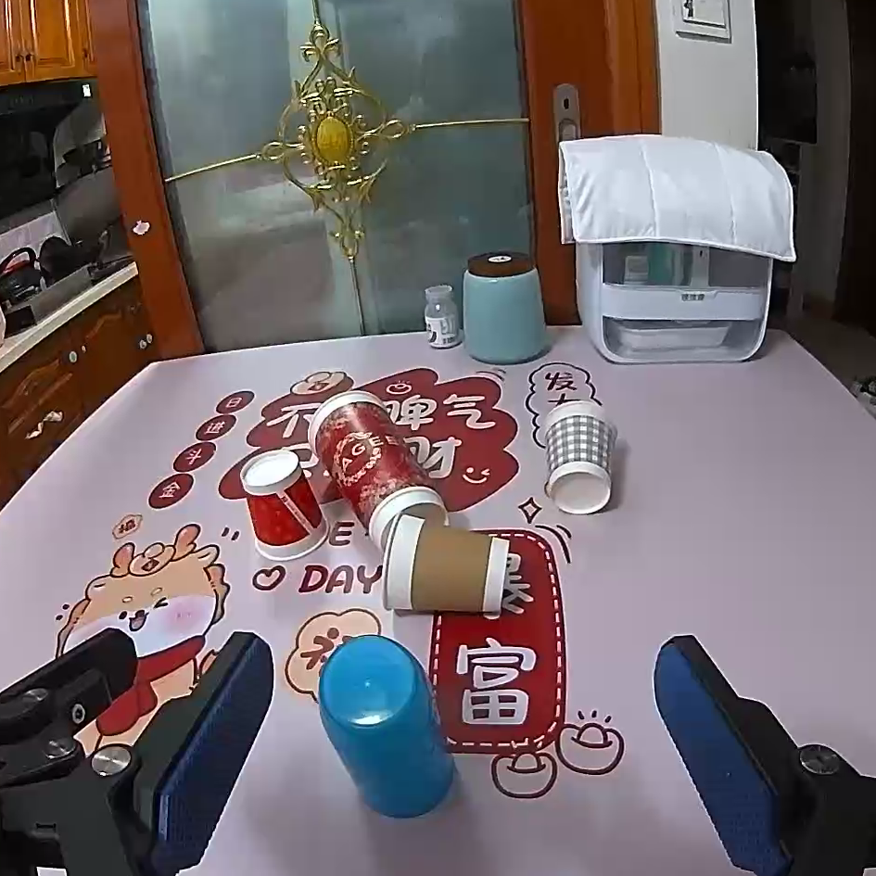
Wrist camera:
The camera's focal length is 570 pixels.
Operator: When handing tools across in bottom-to-top image order, which of the blue cup seen at (x=379, y=717) or the brown paper cup seen at (x=436, y=565) passes over first?
Robot: the blue cup
Operator: If the small red cup seen at (x=286, y=515) shifted slightly right in the frame, would the horizontal distance between the small red cup seen at (x=286, y=515) and the brown paper cup seen at (x=436, y=565) shrink?
Robot: yes
Operator: If you stood in front of the camera, facing it, which way, left or right, would you turn your head to look straight at the small red cup seen at (x=286, y=515)?
Robot: right
